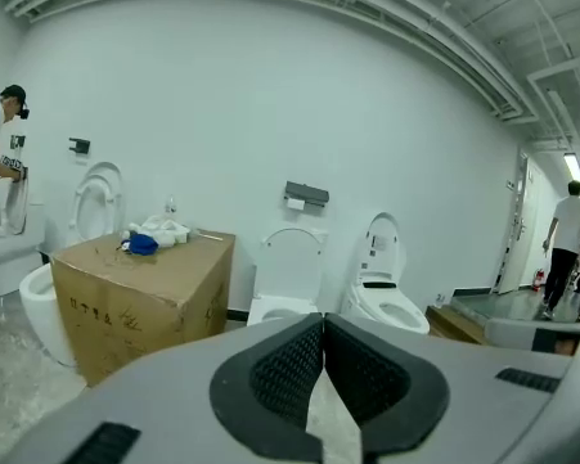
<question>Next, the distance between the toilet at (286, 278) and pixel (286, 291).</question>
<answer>around 7.5 cm</answer>
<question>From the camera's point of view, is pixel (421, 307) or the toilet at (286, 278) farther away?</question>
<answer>pixel (421, 307)</answer>
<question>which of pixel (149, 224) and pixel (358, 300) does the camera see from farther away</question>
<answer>pixel (358, 300)</answer>
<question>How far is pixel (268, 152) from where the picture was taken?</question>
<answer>around 119.1 cm</answer>
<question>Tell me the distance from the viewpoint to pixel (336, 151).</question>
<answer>around 122.9 cm</answer>
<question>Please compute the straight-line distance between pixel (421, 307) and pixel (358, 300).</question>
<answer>around 102.9 cm</answer>
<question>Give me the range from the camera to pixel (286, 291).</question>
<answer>around 107.1 cm</answer>
